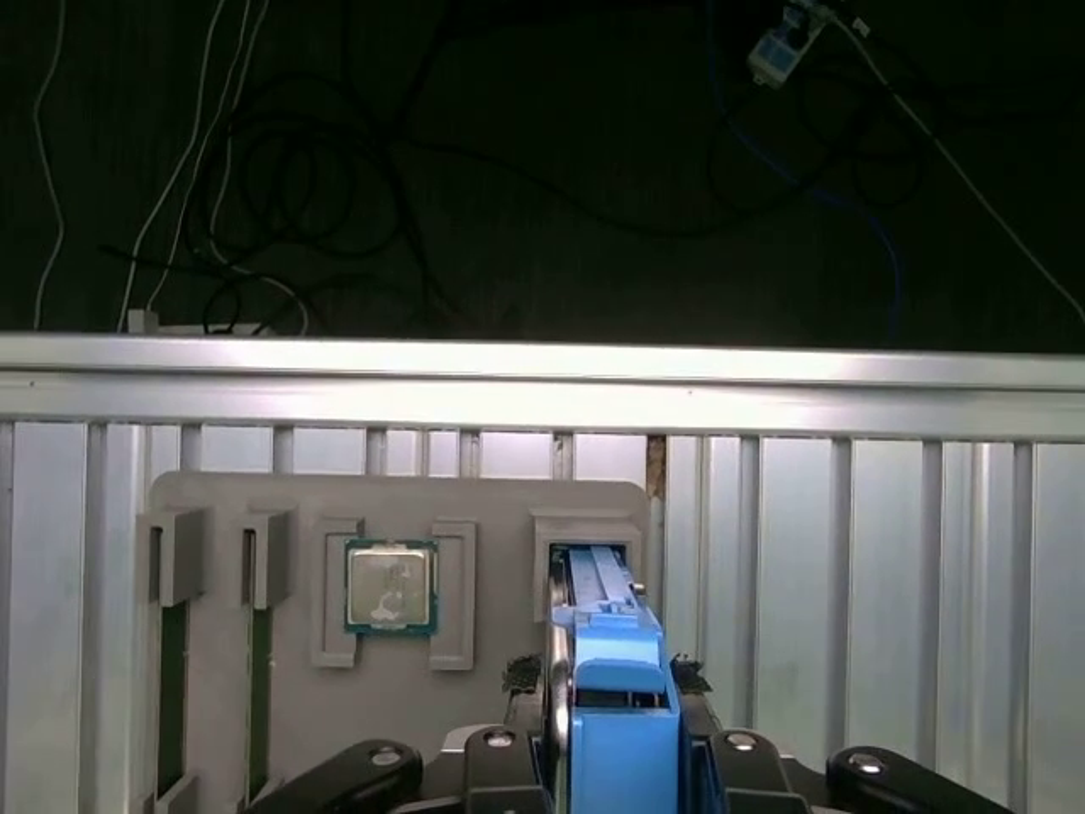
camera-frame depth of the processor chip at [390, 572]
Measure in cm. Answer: about 26.5cm
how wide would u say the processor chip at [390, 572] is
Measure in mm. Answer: about 35mm
